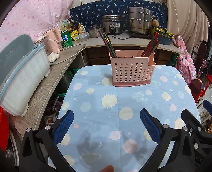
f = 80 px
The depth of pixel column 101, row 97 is 336 mm.
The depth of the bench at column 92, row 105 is 312 mm.
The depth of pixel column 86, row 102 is 326 mm.
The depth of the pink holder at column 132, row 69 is 286 mm.
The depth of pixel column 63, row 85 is 602 mm.
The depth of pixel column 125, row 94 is 331 mm.
